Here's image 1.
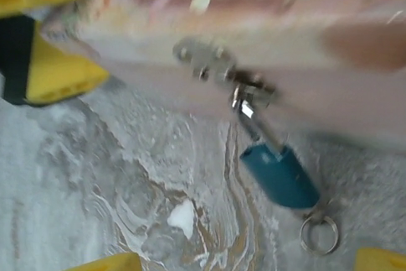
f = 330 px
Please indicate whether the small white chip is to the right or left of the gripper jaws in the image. left
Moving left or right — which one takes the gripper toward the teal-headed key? right
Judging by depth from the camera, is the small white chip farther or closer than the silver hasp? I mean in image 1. farther
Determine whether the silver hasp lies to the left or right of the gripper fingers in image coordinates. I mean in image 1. left
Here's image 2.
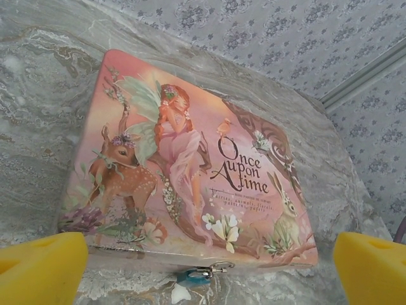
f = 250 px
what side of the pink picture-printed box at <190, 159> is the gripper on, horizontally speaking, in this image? right
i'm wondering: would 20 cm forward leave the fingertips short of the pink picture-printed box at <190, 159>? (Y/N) N
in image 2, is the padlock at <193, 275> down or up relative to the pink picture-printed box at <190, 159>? down
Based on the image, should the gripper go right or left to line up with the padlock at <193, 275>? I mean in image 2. left
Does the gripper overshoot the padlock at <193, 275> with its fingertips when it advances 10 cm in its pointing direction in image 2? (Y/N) Y
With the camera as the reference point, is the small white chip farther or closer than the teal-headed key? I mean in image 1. farther
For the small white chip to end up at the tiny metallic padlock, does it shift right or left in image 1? right
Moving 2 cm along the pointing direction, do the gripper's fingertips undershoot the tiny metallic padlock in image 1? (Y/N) Y
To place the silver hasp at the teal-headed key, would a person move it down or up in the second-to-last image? down
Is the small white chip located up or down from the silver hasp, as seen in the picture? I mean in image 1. down
